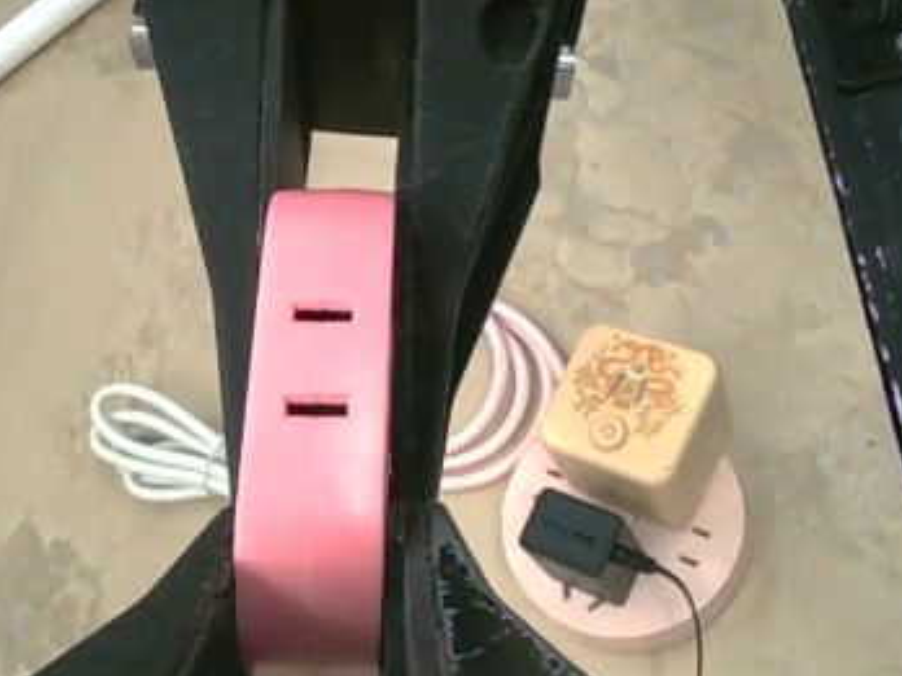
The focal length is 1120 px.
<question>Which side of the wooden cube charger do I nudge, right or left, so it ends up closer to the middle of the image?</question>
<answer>right</answer>
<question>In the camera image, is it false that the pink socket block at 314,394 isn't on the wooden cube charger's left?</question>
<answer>yes</answer>
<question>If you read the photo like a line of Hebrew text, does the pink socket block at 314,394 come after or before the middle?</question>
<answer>after</answer>
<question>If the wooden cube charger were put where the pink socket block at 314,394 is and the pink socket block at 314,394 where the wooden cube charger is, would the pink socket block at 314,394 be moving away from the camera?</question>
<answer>yes</answer>
